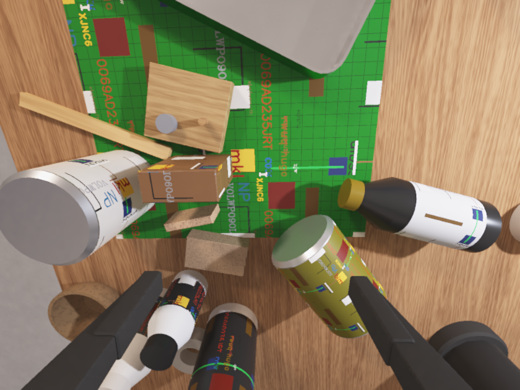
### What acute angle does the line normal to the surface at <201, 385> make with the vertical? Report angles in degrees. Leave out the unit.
90

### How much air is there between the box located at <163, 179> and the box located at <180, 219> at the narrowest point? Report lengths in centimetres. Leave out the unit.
3.0

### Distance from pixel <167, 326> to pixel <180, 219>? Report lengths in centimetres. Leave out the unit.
10.1

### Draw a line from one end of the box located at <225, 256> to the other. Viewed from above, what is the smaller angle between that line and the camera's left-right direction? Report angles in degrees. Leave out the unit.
10

